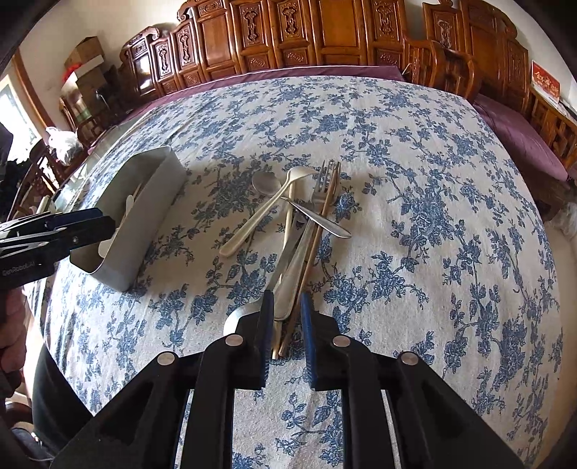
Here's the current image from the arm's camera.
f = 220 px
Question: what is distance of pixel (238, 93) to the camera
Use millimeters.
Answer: 474

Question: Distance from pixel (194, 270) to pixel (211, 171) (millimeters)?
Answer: 155

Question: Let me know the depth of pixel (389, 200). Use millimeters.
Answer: 217

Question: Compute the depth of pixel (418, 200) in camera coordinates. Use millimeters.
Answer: 212

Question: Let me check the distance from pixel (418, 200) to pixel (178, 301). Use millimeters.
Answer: 276

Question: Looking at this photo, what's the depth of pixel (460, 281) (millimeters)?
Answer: 158

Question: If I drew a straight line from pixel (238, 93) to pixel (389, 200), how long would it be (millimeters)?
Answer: 491

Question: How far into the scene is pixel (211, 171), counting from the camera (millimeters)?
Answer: 296

